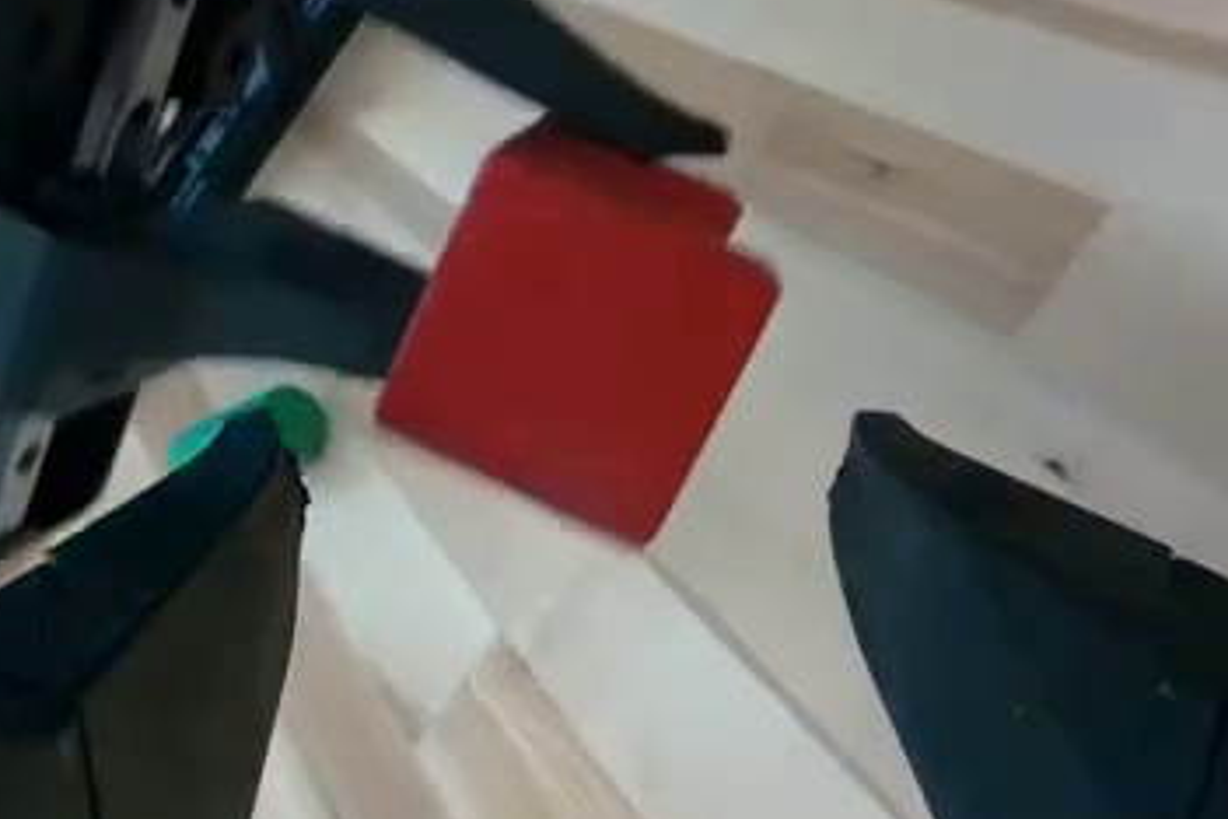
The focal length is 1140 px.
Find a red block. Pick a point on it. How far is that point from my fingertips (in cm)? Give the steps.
Where the fingertips would meet: at (564, 476), depth ≈ 11.0 cm
Red block: at (593, 316), depth ≈ 10.3 cm
Ahead = object depth - fingertip depth = 10.3 - 11.0 = -0.7 cm
Right of the fingertips ≈ 0.2 cm
Down from the fingertips ≈ -1.6 cm
Straight-line distance = √(ahead² + right² + down²) = √((-0.7)² + 0.2² + (-1.6)²) = 1.8 cm
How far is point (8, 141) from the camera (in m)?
0.15
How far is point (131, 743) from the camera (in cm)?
6.5
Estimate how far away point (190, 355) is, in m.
0.16
